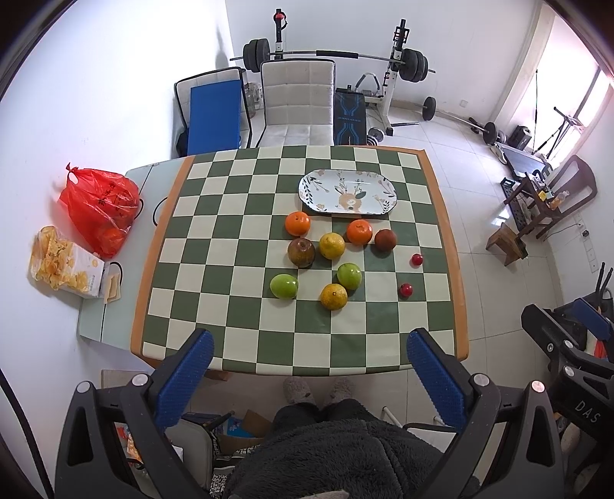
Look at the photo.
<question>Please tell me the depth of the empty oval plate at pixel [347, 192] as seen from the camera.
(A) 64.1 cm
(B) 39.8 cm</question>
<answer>A</answer>
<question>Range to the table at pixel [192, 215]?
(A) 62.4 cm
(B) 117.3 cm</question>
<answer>A</answer>
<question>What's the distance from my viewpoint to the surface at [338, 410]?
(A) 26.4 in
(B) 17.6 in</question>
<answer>A</answer>
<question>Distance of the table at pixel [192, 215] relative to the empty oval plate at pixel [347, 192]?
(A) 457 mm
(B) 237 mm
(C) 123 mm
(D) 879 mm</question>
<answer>A</answer>
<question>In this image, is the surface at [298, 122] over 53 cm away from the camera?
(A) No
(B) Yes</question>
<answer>B</answer>
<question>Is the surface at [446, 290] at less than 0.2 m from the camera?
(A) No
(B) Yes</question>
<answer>A</answer>
